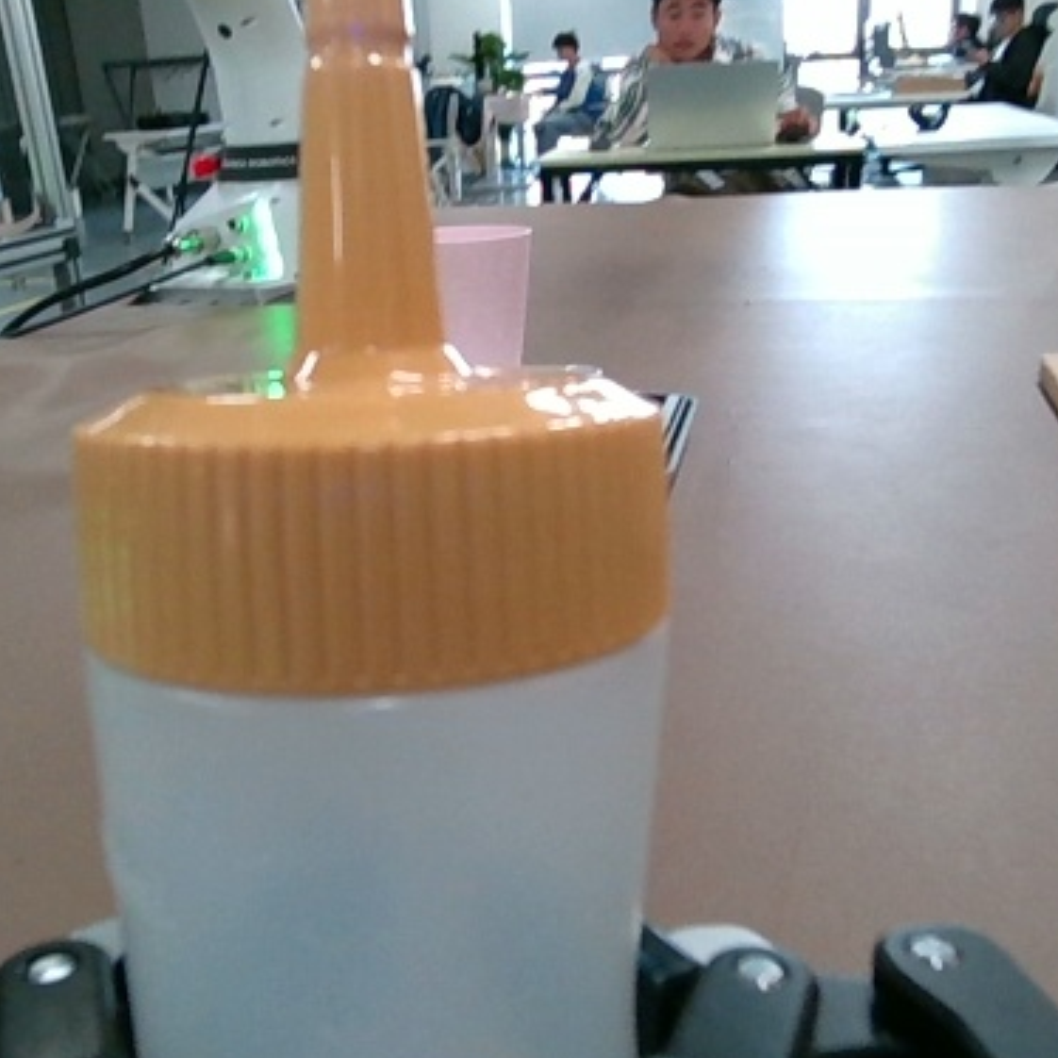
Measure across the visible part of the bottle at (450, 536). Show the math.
Real span ~ 4.6 cm
Endpoints: (80, 536), (666, 536)
Span in pixels = 666 - 80 = 586 px
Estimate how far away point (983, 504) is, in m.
0.51
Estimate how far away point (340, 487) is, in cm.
7.5
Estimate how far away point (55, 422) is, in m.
0.72
